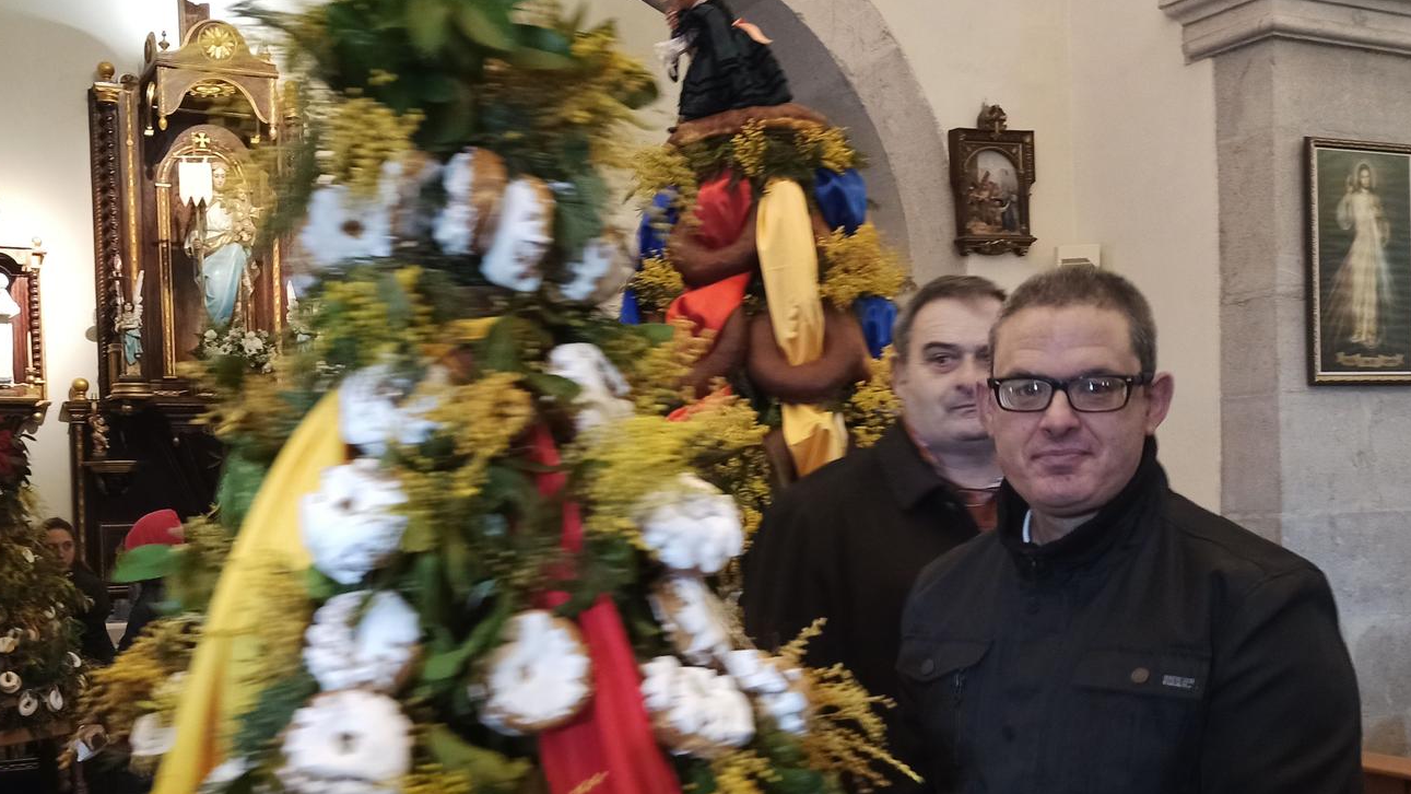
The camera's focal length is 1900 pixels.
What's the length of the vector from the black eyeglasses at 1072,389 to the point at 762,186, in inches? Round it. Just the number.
32
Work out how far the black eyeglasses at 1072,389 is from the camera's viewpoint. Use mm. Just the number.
1740
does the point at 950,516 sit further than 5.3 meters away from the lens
no
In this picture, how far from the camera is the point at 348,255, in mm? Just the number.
1550
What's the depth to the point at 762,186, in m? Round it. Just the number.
2.46
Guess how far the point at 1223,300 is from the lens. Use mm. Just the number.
3950
